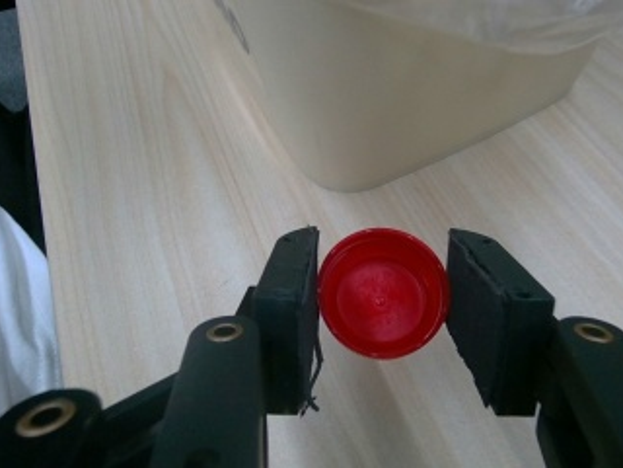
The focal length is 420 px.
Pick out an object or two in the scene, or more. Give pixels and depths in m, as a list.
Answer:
- red cap (382, 293): 0.096 m

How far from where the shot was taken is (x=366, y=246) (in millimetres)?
96

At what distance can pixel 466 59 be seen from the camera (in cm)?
12.5

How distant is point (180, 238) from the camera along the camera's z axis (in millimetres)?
171

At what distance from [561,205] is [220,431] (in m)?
0.155

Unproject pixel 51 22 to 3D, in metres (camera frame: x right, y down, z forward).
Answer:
(-0.144, -0.118, 0.248)

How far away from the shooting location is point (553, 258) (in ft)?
0.485

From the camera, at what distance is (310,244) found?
0.309ft

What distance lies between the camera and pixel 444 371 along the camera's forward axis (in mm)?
134

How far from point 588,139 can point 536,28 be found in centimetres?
9.9

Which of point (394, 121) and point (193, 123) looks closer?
point (394, 121)

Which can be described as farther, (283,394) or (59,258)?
(59,258)

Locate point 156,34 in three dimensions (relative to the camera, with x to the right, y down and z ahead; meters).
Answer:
(-0.082, -0.107, 0.233)

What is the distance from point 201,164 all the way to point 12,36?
58.33 inches

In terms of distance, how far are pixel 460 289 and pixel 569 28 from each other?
6.8 cm

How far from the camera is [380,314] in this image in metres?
0.094

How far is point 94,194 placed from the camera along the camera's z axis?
0.186 meters

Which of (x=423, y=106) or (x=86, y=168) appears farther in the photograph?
(x=86, y=168)
